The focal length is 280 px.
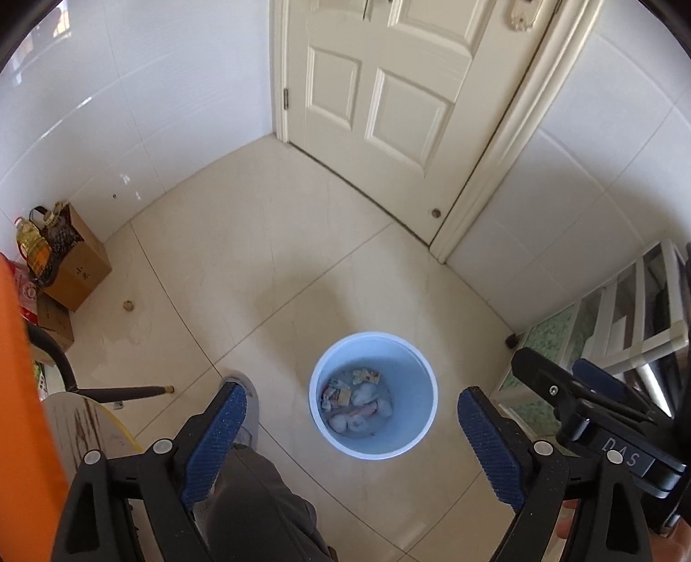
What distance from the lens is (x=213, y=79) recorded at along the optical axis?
0.534 metres

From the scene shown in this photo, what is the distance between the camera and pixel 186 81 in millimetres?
493

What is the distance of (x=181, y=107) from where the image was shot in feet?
1.789

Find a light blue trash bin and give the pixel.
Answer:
(416, 436)

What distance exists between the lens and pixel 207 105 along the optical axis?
58.7 centimetres

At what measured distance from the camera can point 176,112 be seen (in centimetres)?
54.8

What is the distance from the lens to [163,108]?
515 mm

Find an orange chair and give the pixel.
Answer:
(11, 402)

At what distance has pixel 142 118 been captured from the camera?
1.627 ft
